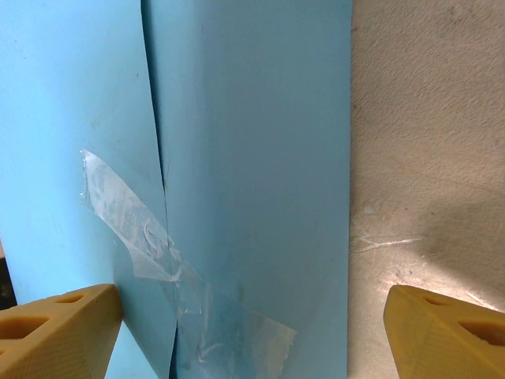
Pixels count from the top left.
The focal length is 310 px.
For the fingers to point right at the tape located at column 158, row 252, the wrist-cam view says move up.
Relative to the end effector, the tape located at column 158, row 252 falls on the left.
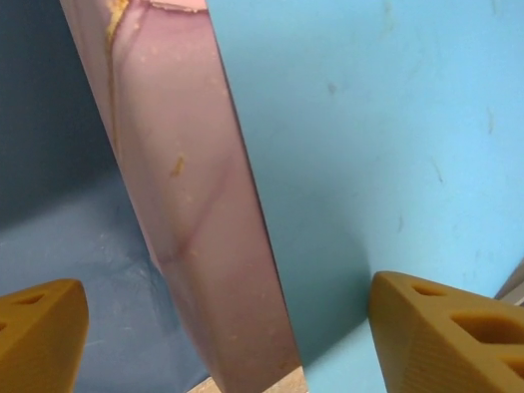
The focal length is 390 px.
For the fingers to point right at the box located at column 191, row 183, the wrist-cam view says move up.
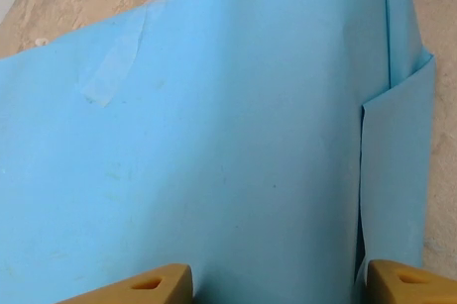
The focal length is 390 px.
For the fingers to point right at the paper located at column 209, row 122, the wrist-cam view says move up.
